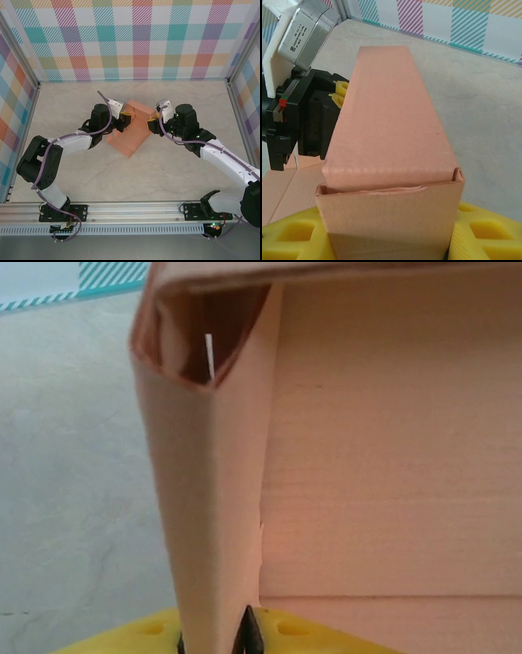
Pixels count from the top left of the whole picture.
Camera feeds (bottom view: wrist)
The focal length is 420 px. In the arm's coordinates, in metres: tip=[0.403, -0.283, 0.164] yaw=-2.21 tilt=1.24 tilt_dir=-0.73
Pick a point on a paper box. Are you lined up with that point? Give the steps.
Paper box: pixel (407, 459)
Where the gripper would land if lowered straight down: (221, 630)
Error right in the image ≈ 0.048 m
Error up in the image ≈ 0.043 m
Image right, in the arm's axes = (cos(yaw), sin(yaw)) = (cos(-2.21), sin(-2.21)) = (-0.597, -0.803)
Image up, in the arm's axes = (-sin(yaw), cos(yaw)) = (0.803, -0.597)
Move = error right × image right + error up × image up = 0.048 × (-0.597, -0.803) + 0.043 × (0.803, -0.597) = (0.006, -0.064) m
Goal = tip + move = (0.403, -0.283) + (0.006, -0.064) = (0.409, -0.347) m
Distance to move = √(0.006² + (-0.064)²) = 0.064 m
Lined up (within 0.02 m)? 0.064 ≥ 0.02, so no
